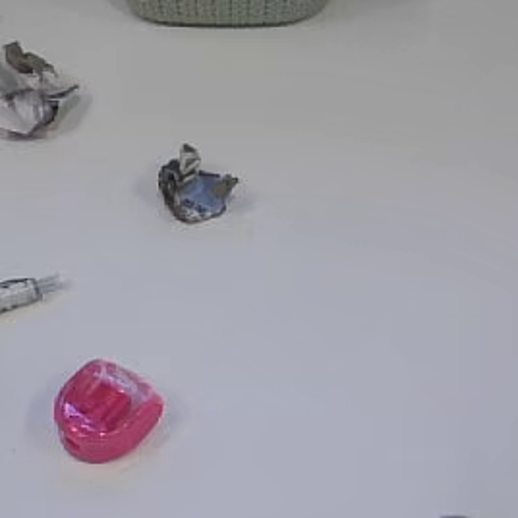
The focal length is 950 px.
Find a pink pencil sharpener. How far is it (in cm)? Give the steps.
Pixel: (109, 406)
Edge pixels: (66, 448), (138, 376)
Apparent size = sqrt((138 - 66)^2 + (448 - 376)^2) = 102 px
True size ≈ 4.2 cm
Distance from the camera = focal length * true size / apparent size = 950 * 4.2 / 102 = 39.1 cm
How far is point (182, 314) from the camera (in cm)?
42.5
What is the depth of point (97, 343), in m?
0.41
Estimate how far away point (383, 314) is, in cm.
42.0
